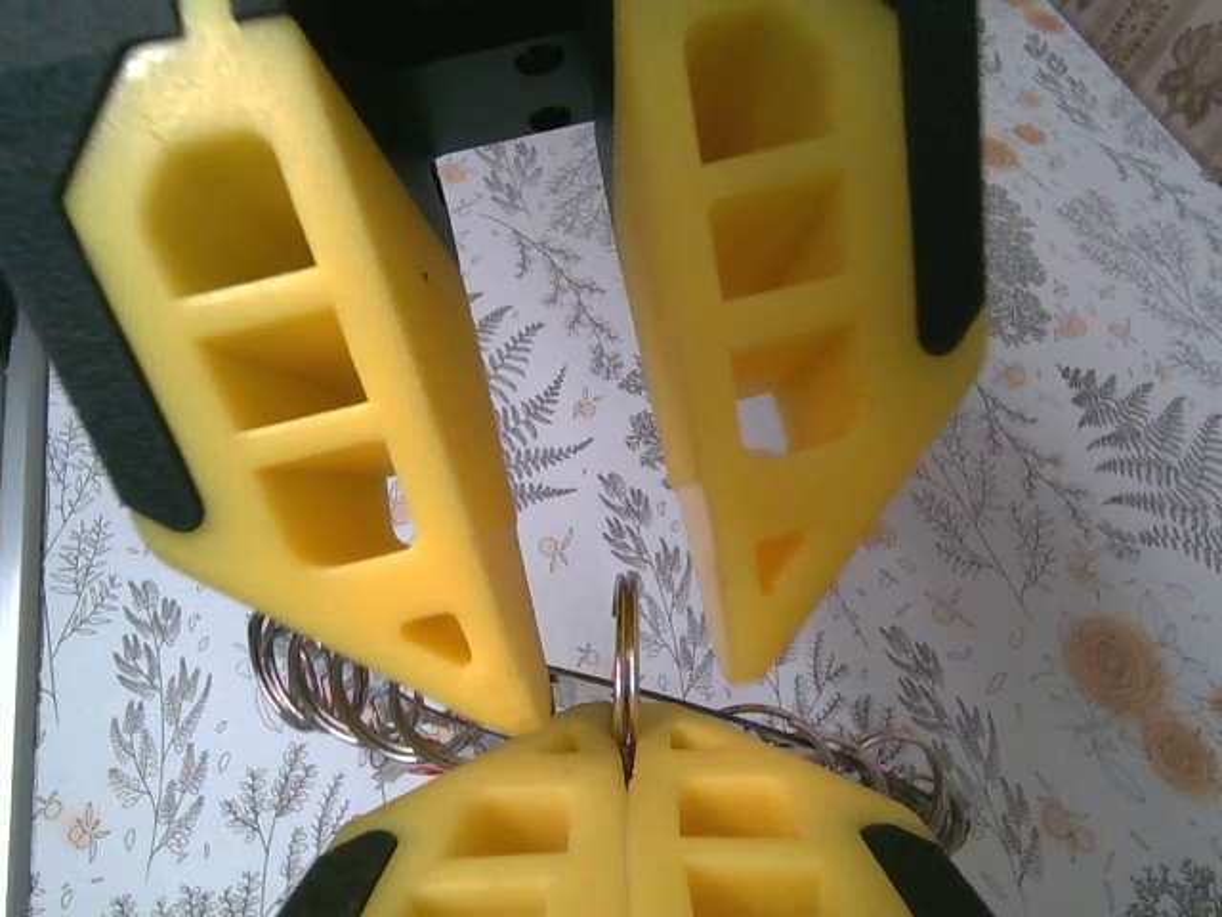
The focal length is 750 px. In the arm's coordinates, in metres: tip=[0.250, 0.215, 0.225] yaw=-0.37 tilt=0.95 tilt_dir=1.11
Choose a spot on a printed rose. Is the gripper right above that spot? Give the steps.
Printed rose: at (1110, 654)
Where the gripper would land: (554, 828)
Error right in the picture ~ 0.247 m
Error up in the picture ~ 0.067 m
Picture right, in the arm's axes = (cos(yaw), sin(yaw)) = (cos(-0.37), sin(-0.37)) = (0.932, -0.362)
Picture up, in the arm's axes = (-sin(yaw), cos(yaw)) = (0.362, 0.932)
Move = error right * picture right + error up * picture up = 0.247 * (0.932, -0.362) + 0.067 * (0.362, 0.932) = (0.254, -0.027) m
New position = tip + move = (0.250, 0.215) + (0.254, -0.027) = (0.504, 0.188) m
Distance to move = sqrt(0.254**2 + (-0.027)**2) = 0.255 m
Lined up (within 0.02 m)? 0.255 >= 0.02, so no
